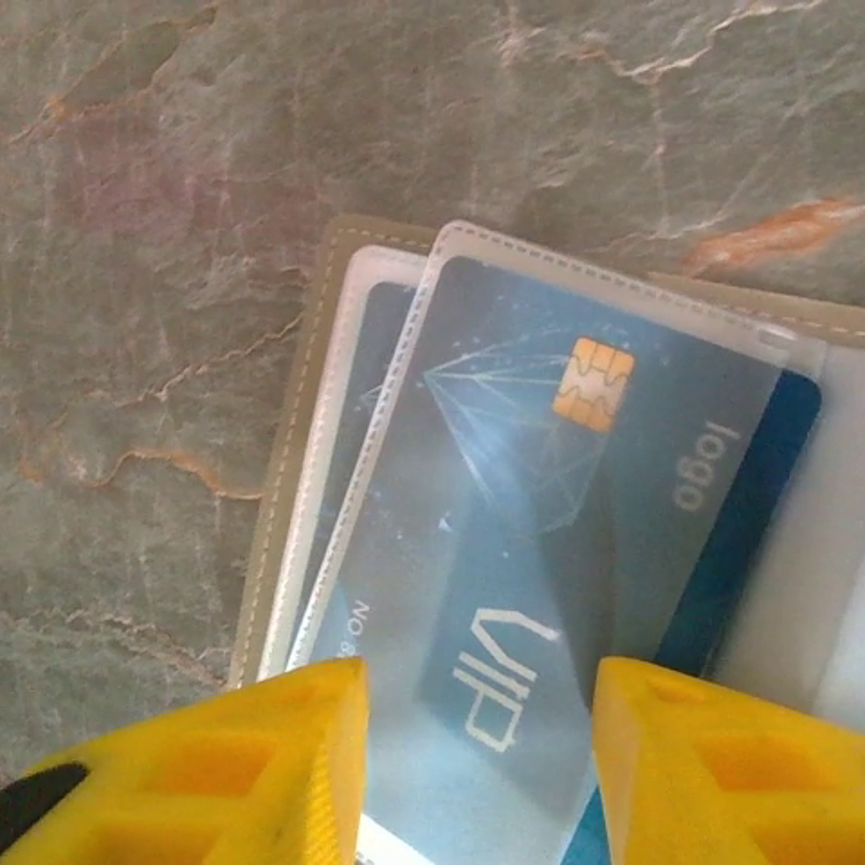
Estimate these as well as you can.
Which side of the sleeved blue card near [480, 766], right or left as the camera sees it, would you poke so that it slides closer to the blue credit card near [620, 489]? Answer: Left.
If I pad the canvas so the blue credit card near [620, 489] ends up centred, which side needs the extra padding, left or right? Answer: Right.
